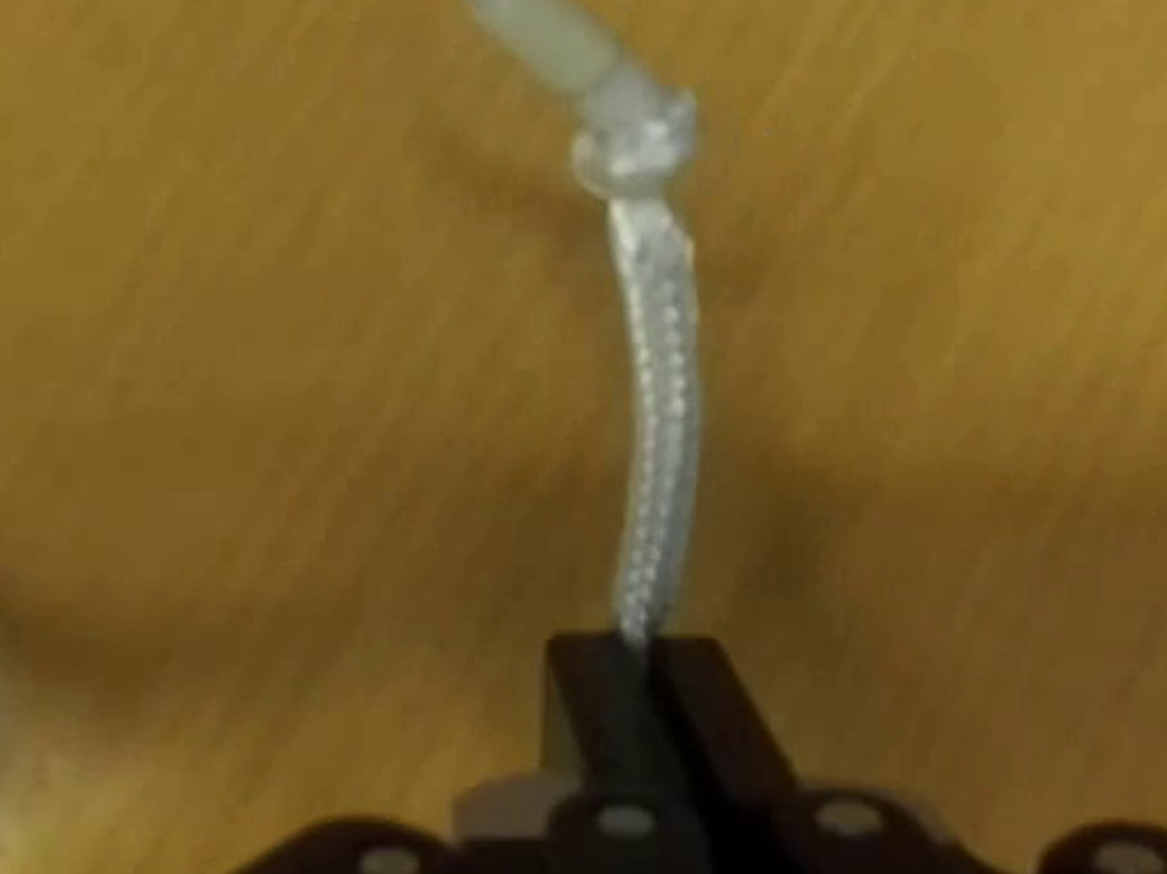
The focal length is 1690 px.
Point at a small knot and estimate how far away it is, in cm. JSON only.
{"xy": [630, 160], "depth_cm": 18.0}
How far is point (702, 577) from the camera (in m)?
0.201
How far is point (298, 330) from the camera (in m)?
0.198
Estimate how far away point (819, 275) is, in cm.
20.7
